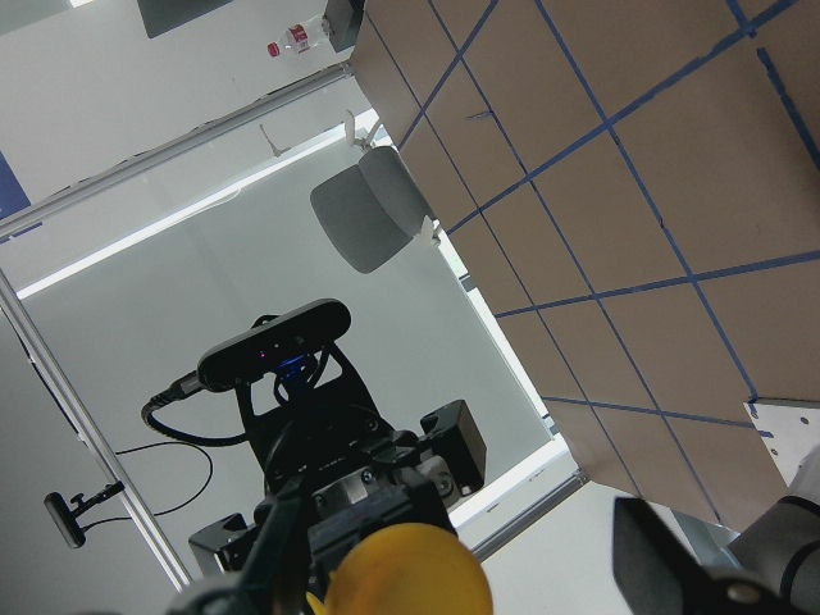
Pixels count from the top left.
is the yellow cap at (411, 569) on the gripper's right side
no
